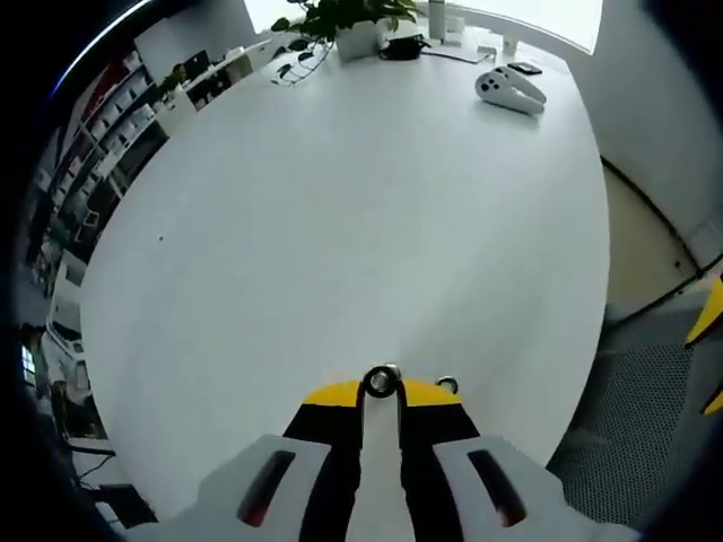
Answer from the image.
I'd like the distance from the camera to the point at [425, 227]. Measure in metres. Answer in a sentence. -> Measured from the camera, the point at [425, 227] is 0.225m away.
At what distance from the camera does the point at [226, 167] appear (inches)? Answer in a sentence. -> The range from the camera to the point at [226, 167] is 12.6in.
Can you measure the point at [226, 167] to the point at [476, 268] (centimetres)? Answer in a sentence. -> The segment joining the point at [226, 167] and the point at [476, 268] has a length of 40.7cm.
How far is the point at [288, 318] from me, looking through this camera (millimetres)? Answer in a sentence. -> The distance from the camera to the point at [288, 318] is 206mm.
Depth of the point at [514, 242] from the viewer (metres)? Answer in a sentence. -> The z-distance from the camera to the point at [514, 242] is 0.208m.
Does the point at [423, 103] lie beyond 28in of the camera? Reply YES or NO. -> NO
